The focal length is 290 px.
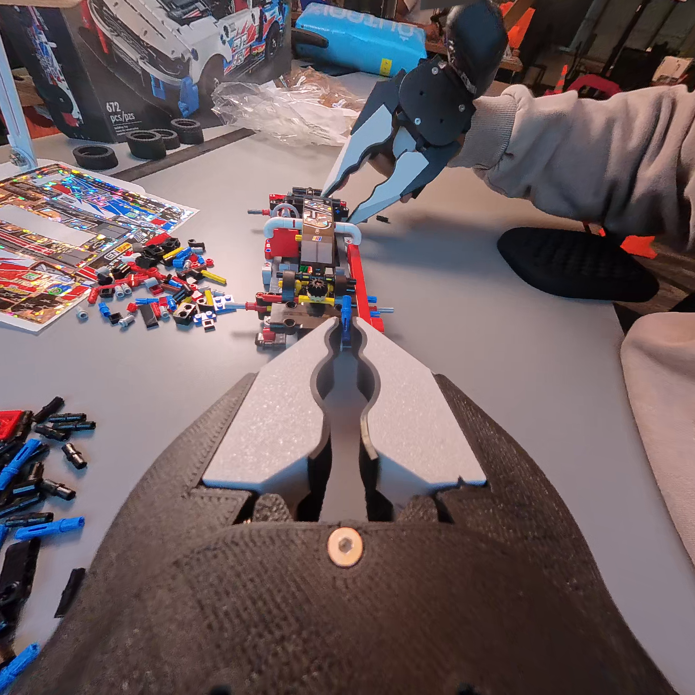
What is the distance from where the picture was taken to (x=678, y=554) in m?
0.170

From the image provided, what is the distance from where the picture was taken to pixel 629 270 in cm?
34.6

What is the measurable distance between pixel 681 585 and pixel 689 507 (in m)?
0.047

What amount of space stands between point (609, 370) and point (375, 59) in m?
1.087

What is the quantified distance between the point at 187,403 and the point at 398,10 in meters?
3.175

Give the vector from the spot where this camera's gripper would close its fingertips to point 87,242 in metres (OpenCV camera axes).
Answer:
(-0.238, -0.081, 0.114)

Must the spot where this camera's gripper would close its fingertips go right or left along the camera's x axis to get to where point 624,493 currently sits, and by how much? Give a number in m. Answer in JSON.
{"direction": "right", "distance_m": 0.180}

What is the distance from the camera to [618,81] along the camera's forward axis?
339.1 cm

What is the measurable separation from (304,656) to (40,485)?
0.181 metres

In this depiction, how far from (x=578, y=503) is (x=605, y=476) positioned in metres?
0.034

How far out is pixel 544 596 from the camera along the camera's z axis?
45 millimetres

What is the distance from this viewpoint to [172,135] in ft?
1.449

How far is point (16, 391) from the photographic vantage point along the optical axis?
0.576ft

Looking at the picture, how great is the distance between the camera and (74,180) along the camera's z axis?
0.315 meters

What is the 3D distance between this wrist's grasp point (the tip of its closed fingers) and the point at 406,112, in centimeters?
24.9

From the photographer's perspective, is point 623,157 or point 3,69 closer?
point 3,69

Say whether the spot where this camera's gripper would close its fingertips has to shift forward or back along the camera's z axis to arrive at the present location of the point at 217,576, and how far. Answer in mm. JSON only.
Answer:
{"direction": "back", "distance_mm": 106}

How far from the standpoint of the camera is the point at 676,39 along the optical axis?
364.4 cm

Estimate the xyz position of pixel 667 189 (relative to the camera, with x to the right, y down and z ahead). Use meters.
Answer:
(0.336, -0.166, 0.306)

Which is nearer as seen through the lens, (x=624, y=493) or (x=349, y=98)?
(x=624, y=493)

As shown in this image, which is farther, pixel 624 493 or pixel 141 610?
pixel 624 493

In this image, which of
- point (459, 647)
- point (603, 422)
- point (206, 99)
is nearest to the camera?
point (459, 647)

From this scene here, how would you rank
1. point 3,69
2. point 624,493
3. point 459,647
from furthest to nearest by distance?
point 3,69 > point 624,493 > point 459,647

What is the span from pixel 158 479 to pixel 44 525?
5.16 inches

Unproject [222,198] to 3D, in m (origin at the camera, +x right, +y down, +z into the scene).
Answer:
(-0.155, -0.185, 0.362)

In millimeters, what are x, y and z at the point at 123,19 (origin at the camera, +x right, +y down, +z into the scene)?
(-276, -406, 361)

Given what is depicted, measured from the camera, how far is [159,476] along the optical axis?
6.5 cm
